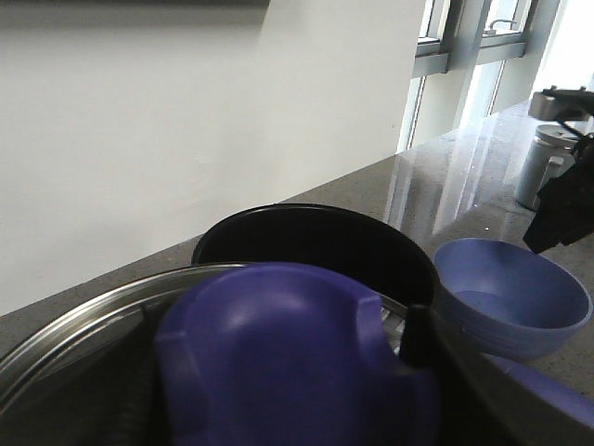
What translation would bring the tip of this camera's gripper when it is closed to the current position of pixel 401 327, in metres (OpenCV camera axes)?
(0.057, 0.035, 0.136)

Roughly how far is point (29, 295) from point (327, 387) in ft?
1.458

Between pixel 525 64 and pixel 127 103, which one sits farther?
pixel 525 64

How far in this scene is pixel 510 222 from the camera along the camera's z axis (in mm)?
701

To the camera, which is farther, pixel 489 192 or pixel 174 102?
pixel 489 192

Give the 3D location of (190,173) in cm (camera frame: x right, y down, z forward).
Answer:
(-12.5, -3.6, 53.6)

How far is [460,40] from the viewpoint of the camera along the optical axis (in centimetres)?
160.5

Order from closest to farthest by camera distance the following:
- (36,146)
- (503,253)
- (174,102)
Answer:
(36,146) < (174,102) < (503,253)

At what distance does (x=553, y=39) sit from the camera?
217.3 cm

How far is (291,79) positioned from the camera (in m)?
0.603

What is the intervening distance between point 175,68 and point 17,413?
444 mm

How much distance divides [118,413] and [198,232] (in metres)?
0.511

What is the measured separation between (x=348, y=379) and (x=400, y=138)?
0.865 meters

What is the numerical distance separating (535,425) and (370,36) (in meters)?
0.696

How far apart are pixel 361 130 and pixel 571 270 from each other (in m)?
0.374

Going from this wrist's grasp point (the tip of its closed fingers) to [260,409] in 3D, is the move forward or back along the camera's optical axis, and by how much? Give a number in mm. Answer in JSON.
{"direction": "back", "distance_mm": 30}

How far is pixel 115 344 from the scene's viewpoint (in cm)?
9.1

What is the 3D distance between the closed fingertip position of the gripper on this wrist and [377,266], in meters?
0.301

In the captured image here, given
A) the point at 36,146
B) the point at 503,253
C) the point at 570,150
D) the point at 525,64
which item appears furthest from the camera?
the point at 525,64

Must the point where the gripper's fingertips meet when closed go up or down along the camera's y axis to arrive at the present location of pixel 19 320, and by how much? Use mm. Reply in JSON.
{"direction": "down", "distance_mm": 74}

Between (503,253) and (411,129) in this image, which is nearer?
(503,253)

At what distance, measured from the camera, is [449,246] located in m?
0.505

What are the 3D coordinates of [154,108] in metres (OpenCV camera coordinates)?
(-0.145, -0.097, 0.467)

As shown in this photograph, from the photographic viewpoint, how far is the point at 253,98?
0.565 metres

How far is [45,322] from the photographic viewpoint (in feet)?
1.406

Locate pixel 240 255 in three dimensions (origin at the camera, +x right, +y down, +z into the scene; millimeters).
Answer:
(-49, 43, 392)

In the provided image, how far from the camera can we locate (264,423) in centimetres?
8.5
